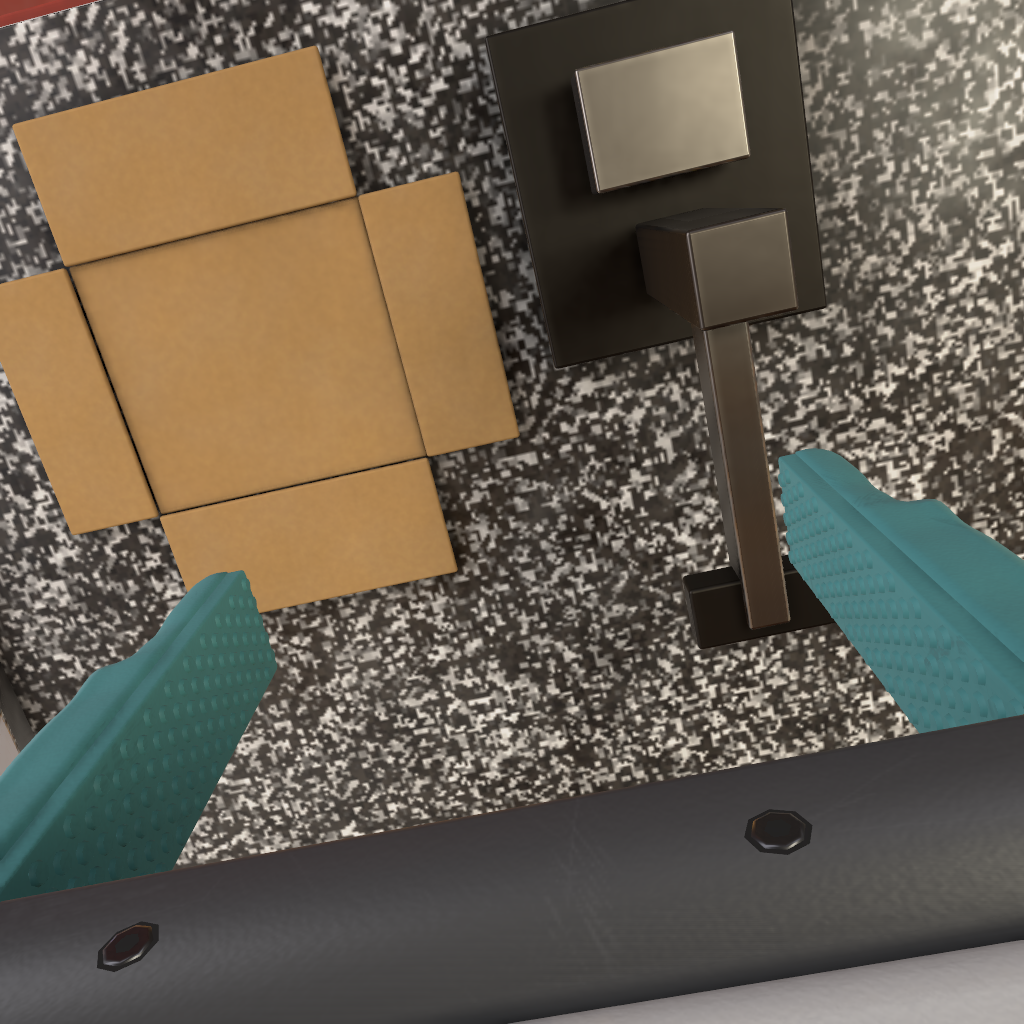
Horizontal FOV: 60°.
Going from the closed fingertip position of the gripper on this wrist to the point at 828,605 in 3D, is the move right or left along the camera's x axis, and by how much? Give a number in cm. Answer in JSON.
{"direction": "right", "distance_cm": 5.6}

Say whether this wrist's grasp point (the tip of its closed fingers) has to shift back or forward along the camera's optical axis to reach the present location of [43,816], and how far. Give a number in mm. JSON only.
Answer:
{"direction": "back", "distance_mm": 74}

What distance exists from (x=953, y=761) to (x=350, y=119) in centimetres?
51.8

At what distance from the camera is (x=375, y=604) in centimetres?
60.5

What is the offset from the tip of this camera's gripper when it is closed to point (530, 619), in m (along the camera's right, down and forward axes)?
(0.012, 0.062, 0.423)

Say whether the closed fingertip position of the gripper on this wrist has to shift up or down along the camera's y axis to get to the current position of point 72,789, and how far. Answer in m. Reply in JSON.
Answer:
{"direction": "down", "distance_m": 0.025}

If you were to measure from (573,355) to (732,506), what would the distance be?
0.157 meters

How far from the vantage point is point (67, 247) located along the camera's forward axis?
1.712 feet

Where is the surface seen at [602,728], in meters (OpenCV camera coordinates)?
(0.065, 0.155, 0.635)

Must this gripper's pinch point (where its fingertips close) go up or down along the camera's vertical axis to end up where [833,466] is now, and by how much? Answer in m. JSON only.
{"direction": "up", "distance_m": 0.020}

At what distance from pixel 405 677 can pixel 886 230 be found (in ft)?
1.378

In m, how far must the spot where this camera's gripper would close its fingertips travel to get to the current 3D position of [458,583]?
0.418

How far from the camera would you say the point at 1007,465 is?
1.872 feet

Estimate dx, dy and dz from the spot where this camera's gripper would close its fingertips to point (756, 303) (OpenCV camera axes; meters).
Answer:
(0.096, -0.094, 0.168)

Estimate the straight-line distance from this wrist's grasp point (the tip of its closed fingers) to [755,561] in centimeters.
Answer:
25.7

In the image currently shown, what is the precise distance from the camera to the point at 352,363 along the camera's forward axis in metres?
0.547

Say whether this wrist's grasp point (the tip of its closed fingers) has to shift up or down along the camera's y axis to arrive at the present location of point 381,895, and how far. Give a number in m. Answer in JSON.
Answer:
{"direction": "down", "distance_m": 0.018}

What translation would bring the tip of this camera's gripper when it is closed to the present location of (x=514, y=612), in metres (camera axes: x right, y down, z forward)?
(0.001, 0.057, 0.421)

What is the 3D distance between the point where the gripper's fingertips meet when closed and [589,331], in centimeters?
35.3

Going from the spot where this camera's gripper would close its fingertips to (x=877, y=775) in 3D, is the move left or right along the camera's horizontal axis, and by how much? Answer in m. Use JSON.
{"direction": "right", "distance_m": 0.027}
